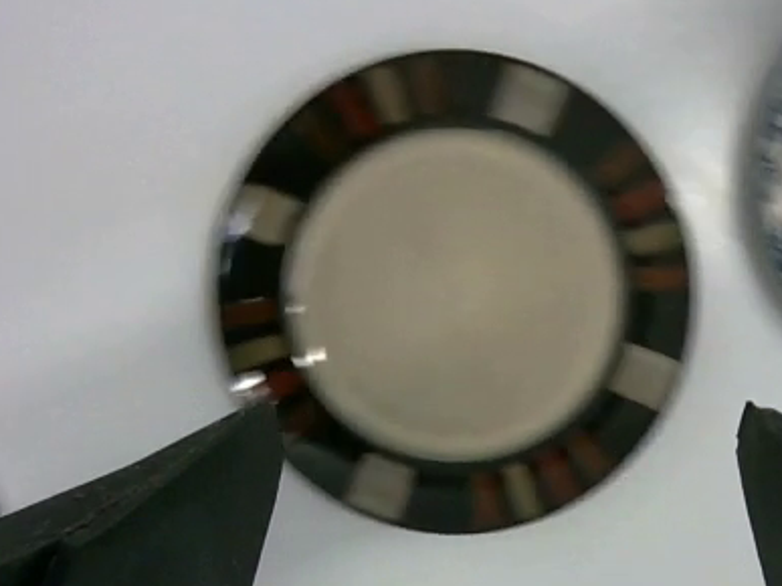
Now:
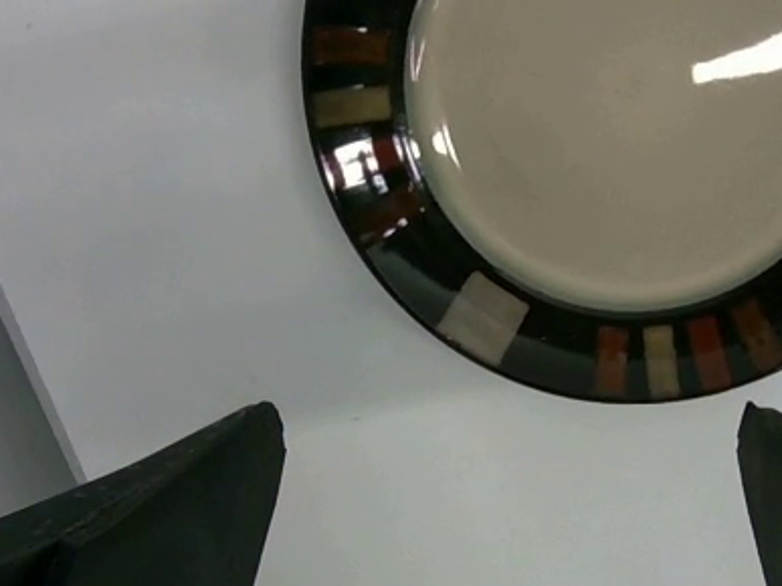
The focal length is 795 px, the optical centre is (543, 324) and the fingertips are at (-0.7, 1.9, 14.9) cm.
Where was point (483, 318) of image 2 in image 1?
[381, 486]
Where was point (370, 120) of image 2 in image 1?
[270, 359]
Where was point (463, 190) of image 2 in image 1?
[347, 394]
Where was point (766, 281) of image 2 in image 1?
[584, 410]
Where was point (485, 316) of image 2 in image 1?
[382, 484]
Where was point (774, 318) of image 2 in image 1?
[594, 437]
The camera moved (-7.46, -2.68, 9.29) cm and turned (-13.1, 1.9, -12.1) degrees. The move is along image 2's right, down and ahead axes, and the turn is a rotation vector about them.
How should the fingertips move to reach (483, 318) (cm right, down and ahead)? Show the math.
Same point in image 1: (381, 486)
Lens distortion: small
Corrected for the turn = (381, 486) rotated by (13.1, -1.9, 12.1) degrees = (345, 264)
Disparity in x = 345 - 483 = -138 px
Pixels from centre = 345 - 543 = -198 px
Depth = (focal length * move right - pixels from centre * move ahead) / disparity = (795 * (-7.46) - (-198) * 9.29) / (-138) = (-5930.7 - (-1839.42)) / (-138) = -4091.28 / (-138) = 29.6 cm
Right of the camera = (x - centre x) * depth / focal length = (483 - 543) * 29.6 / 795 = -2.2 cm
Down from the camera = (y - centre y) * depth / focal length = (318 - 324) * 29.6 / 795 = -0.2 cm
Offset = (right, down, depth) - fingertips = (-2.2, -0.2, 29.6) - (-0.7, 1.9, 14.9) = (-1.5, -2.1, 14.7) cm
Is that point where the fingertips would close? no
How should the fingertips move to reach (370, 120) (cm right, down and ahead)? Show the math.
Same point in image 1: (270, 359)
Lens distortion: small
Corrected for the turn = (270, 359) rotated by (13.1, -1.9, 12.1) degrees = (251, 112)
Disparity in x = 251 - 370 = -119 px
Pixels from centre = 251 - 543 = -292 px
Depth = (focal length * move right - pixels from centre * move ahead) / disparity = (795 * (-7.46) - (-292) * 9.29) / (-119) = (-5930.7 - (-2712.68)) / (-119) = -3218.02 / (-119) = 27.0 cm
Right of the camera = (x - centre x) * depth / focal length = (370 - 543) * 27.0 / 795 = -5.9 cm
Down from the camera = (y - centre y) * depth / focal length = (120 - 324) * 27.0 / 795 = -6.9 cm
Offset = (right, down, depth) - fingertips = (-5.9, -6.9, 27.0) - (-0.7, 1.9, 14.9) = (-5.2, -8.8, 12.1) cm
Is that point where the fingertips would close? no
